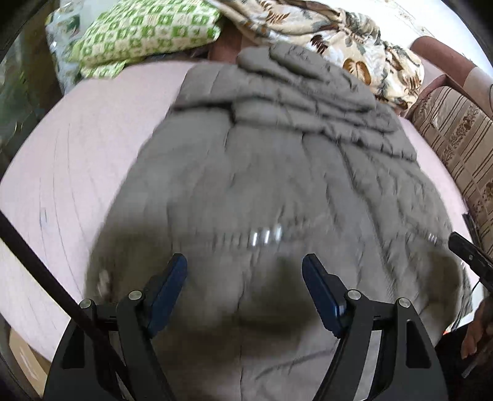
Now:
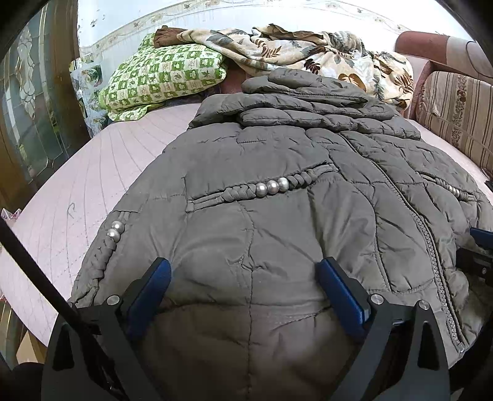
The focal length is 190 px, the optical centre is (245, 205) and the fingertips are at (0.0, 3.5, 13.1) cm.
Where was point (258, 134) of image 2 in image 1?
[251, 146]
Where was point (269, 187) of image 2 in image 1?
[262, 240]
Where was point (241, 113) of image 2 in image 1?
[233, 104]
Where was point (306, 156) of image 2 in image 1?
[304, 199]
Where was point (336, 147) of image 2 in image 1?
[334, 180]
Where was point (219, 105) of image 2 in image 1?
[209, 89]
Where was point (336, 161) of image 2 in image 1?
[332, 205]
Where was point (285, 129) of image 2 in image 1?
[282, 138]
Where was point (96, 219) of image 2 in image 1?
[74, 242]
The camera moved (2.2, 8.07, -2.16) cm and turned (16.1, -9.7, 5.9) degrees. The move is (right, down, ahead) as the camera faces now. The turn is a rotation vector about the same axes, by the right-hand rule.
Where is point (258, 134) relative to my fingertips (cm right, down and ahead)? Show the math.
Match in image 1: (251, 146)
Lens distortion: small
Without the rotation = (251, 146) rotated by (-16.1, 9.7, -5.9) degrees = (280, 199)
Parallax in y = 199 - 134 = 65 px
Pixels from centre = 199 - 205 = -6 px
Depth = (focal length * move down - pixels from centre * move ahead) / parallax = (190 * 8.07 - (-6) * (-2.16)) / 65 = (1533.3 - 12.96) / 65 = 1520.34 / 65 = 23.4 cm
Right of the camera ~ 1.6 cm
Down from the camera ~ -9.2 cm
Offset = (right, down, depth) - fingertips = (1.6, -9.2, 23.4) - (0.0, 3.5, 13.1) = (1.6, -12.7, 10.3) cm
Between the fingers? no
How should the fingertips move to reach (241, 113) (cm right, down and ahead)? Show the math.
Match in image 1: (233, 104)
Lens distortion: noticeable, but triangulation still works here
Without the rotation = (233, 104) rotated by (-16.1, 9.7, -5.9) degrees = (258, 165)
Parallax in y = 165 - 113 = 52 px
Pixels from centre = 165 - 205 = -40 px
Depth = (focal length * move down - pixels from centre * move ahead) / parallax = (190 * 8.07 - (-40) * (-2.16)) / 52 = (1533.3 - 86.4) / 52 = 1446.9 / 52 = 27.8 cm
Right of the camera ~ -0.7 cm
Down from the camera ~ -14.8 cm
Offset = (right, down, depth) - fingertips = (-0.7, -14.8, 27.8) - (0.0, 3.5, 13.1) = (-0.7, -18.3, 14.7) cm
Between the fingers? no
